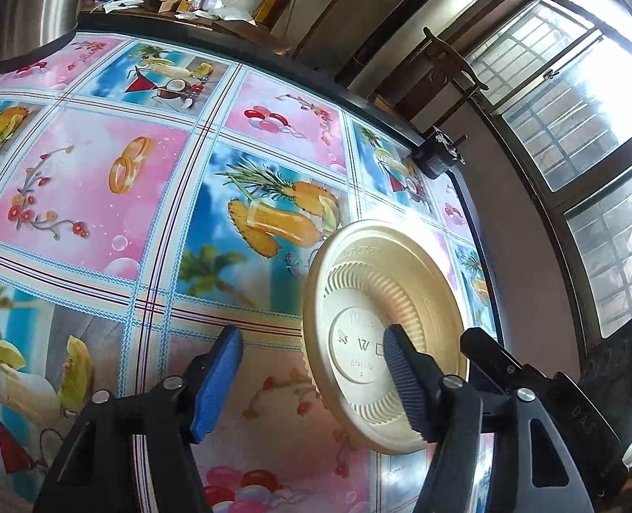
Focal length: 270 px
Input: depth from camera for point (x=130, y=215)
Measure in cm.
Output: I'd say 12.7 centimetres.
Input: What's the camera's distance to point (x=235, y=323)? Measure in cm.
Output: Approximately 13.7 centimetres.
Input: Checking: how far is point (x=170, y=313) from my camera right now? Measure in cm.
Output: Around 12.0 centimetres.
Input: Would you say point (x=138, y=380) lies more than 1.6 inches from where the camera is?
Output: yes
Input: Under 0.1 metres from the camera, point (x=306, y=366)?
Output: no
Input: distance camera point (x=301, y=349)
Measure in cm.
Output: About 15.2 centimetres.
